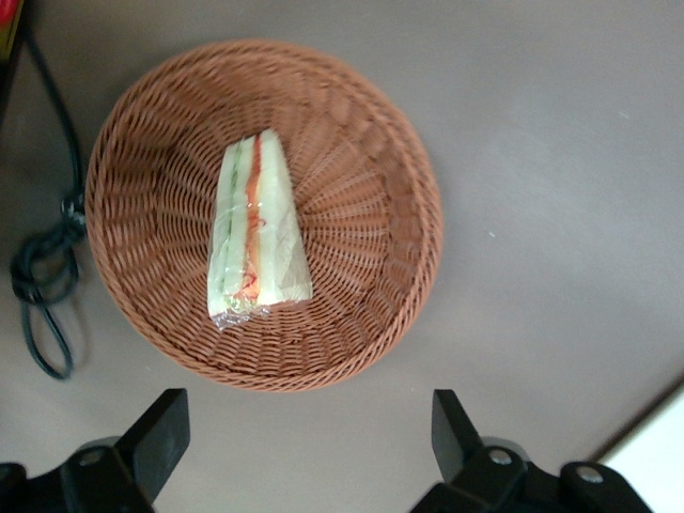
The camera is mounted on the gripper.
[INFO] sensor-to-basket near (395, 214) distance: 357 millimeters
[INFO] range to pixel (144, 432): 117 millimeters
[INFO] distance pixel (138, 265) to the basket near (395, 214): 236 millimeters
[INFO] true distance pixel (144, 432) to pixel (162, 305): 291 millimeters
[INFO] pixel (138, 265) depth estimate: 374 millimeters
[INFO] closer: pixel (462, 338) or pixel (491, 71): pixel (491, 71)
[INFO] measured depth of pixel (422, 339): 414 millimeters
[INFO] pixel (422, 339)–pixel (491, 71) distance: 249 millimeters
